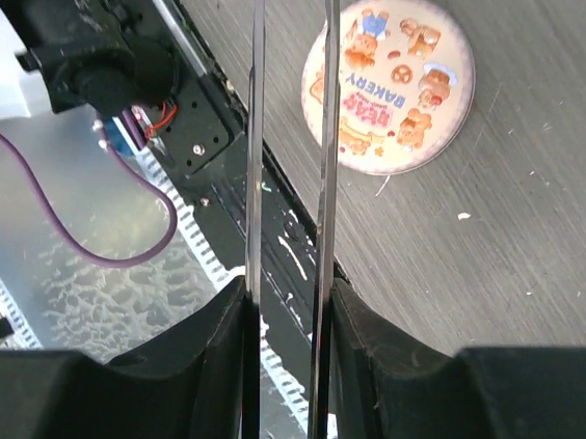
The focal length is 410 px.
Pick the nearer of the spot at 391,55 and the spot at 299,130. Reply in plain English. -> The spot at 391,55, by the look of it.
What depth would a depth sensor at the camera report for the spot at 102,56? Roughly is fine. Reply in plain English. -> That's 11 in.
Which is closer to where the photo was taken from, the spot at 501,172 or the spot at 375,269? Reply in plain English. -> Going with the spot at 501,172.
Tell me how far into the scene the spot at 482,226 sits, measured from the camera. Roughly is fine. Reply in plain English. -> 13 in.
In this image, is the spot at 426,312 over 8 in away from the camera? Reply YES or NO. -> YES
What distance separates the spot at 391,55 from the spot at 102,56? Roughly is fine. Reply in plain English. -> About 8 in apart.
